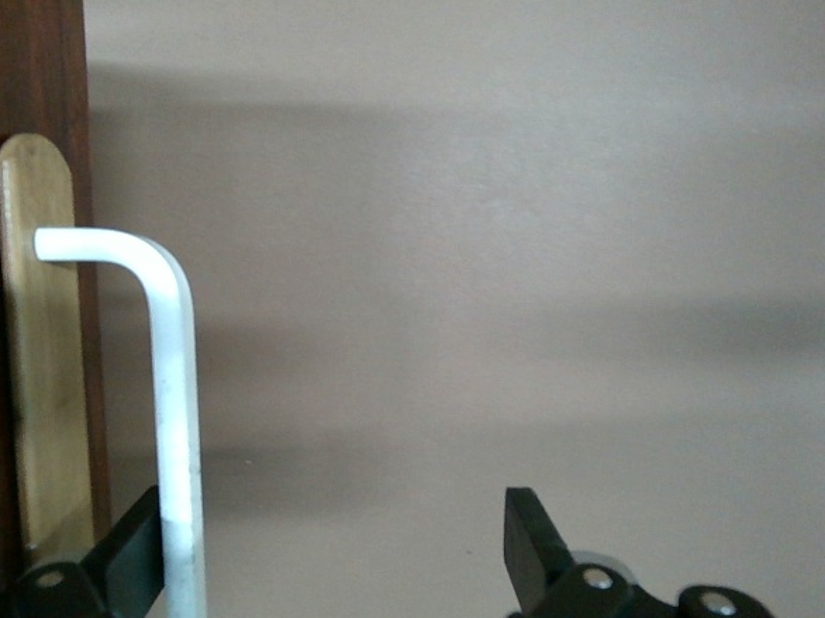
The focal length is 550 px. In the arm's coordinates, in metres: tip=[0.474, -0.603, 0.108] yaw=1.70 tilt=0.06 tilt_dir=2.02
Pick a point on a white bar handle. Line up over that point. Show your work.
White bar handle: at (144, 258)
Spot straight below the gripper: (346, 419)
Offset right in the picture: about -0.043 m
Offset up in the picture: about 0.078 m
Picture right, in the arm's axes = (cos(yaw), sin(yaw)) = (cos(1.70), sin(1.70)) = (-0.129, 0.992)
Picture up, in the arm's axes = (-sin(yaw), cos(yaw)) = (-0.992, -0.129)
Move = offset right * picture right + offset up * picture up = -0.043 * (-0.129, 0.992) + 0.078 * (-0.992, -0.129) = (-0.072, -0.053) m
New position = tip + move = (0.474, -0.603) + (-0.072, -0.053) = (0.402, -0.656) m
Length of the move = sqrt((-0.072)^2 + (-0.053)^2) = 0.089 m
Lined up already (within 0.02 m)? 0.089 >= 0.02, so no
